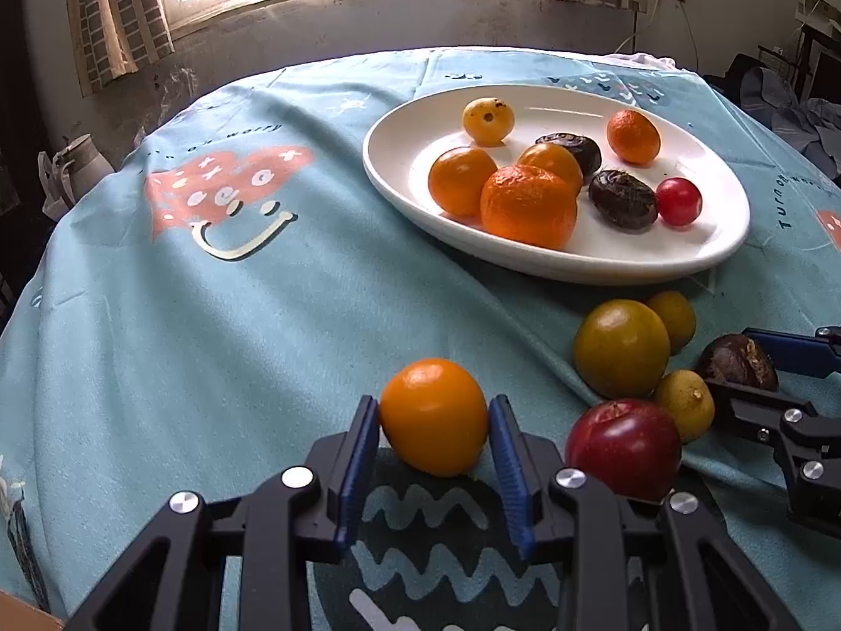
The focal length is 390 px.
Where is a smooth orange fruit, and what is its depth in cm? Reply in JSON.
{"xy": [433, 411], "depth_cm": 11.1}
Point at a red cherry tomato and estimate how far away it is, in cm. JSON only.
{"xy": [678, 198], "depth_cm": 18.6}
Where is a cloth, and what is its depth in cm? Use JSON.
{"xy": [147, 369], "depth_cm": 15.0}
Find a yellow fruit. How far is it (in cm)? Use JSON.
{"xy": [622, 343], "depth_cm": 12.3}
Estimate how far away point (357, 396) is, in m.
0.145
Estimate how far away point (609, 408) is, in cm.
11.0
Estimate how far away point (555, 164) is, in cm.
19.3
